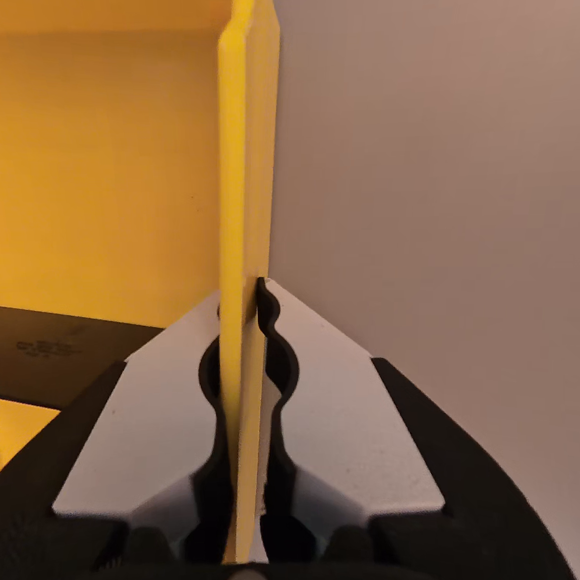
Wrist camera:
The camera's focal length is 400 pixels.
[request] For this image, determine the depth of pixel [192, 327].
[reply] ~10.5 cm
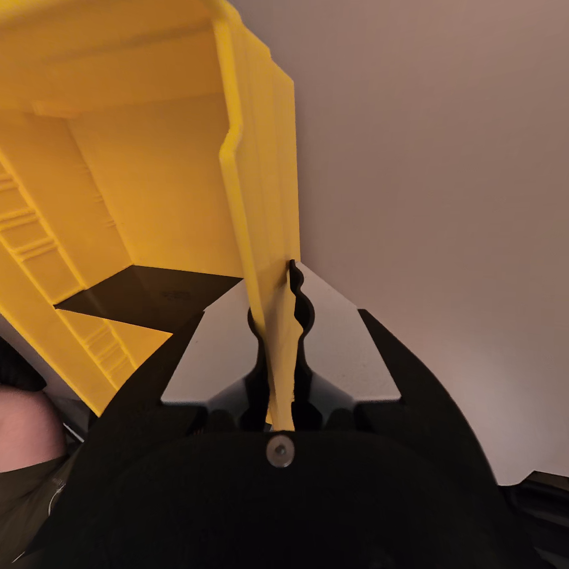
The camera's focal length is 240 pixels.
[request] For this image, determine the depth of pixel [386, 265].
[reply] ~19.8 cm
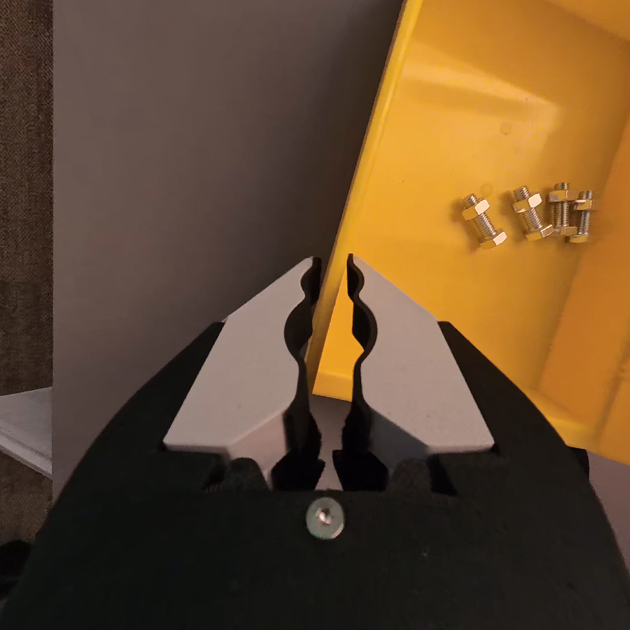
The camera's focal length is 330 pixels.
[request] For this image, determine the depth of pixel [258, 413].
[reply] ~7.3 cm
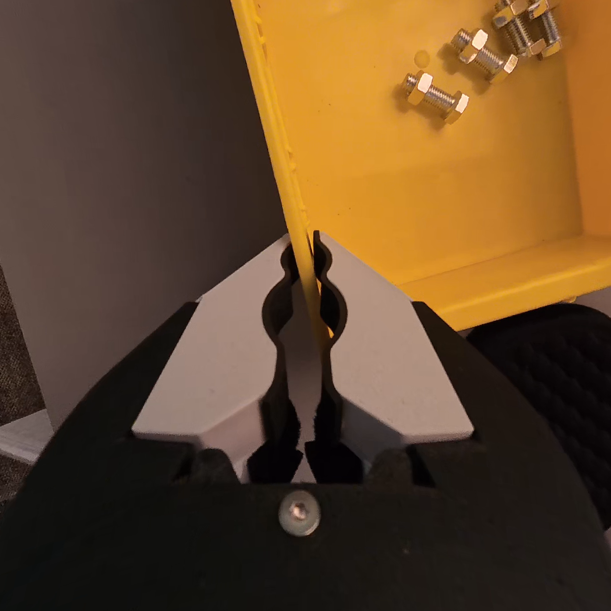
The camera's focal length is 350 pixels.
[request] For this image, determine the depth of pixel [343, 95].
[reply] ~19.1 cm
